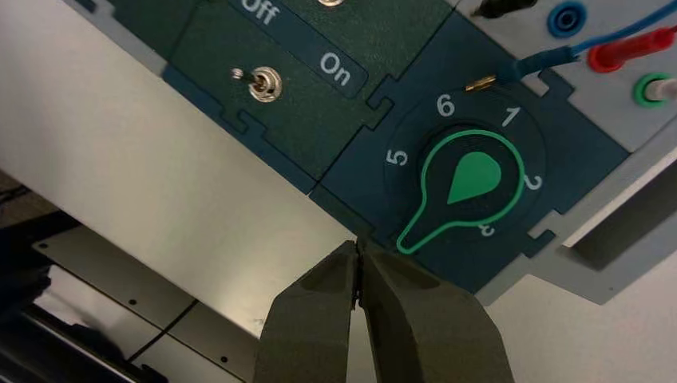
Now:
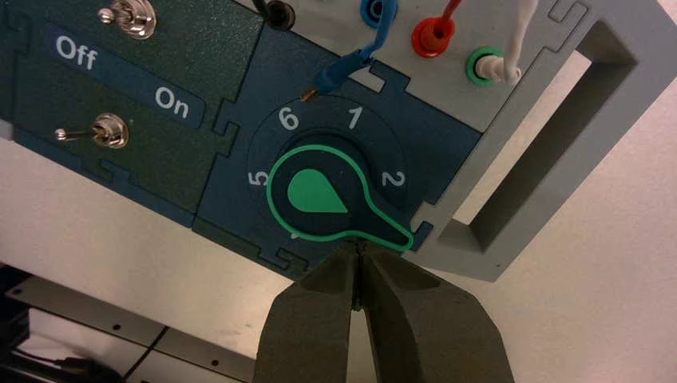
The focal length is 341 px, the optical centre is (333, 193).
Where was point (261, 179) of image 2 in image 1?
[399, 158]
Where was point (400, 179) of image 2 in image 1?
[536, 183]
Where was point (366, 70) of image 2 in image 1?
[536, 74]
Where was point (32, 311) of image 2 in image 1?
[53, 268]
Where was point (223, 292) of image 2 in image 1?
[273, 280]
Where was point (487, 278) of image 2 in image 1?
[595, 300]
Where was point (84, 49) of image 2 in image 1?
[267, 4]
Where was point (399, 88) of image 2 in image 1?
[561, 97]
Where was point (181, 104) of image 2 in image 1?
[344, 72]
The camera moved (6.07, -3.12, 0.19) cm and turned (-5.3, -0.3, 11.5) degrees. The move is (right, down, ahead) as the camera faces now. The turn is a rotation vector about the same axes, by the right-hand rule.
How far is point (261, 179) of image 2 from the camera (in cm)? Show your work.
In image 1: (399, 158)
Lens distortion: small
Without the rotation = (399, 158) rotated by (5.3, 0.3, -11.5) degrees = (390, 113)
Disparity in x = 390 - 261 = 129 px
Pixels from centre = 390 - 333 = 57 px
Depth = (focal length * move right - pixels from centre * move ahead) / disparity = (341 * 6.07 - 57 * 0.19) / 129 = (2069.87 - 10.83) / 129 = 2059.04 / 129 = 16.0 cm
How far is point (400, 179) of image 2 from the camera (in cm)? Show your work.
In image 1: (536, 183)
Lens distortion: small
Without the rotation = (536, 183) rotated by (5.3, 0.3, -11.5) degrees = (532, 110)
Disparity in x = 532 - 400 = 132 px
Pixels from centre = 532 - 333 = 199 px
Depth = (focal length * move right - pixels from centre * move ahead) / disparity = (341 * 6.07 - 199 * 0.19) / 132 = (2069.87 - 37.81) / 132 = 2032.06 / 132 = 15.4 cm
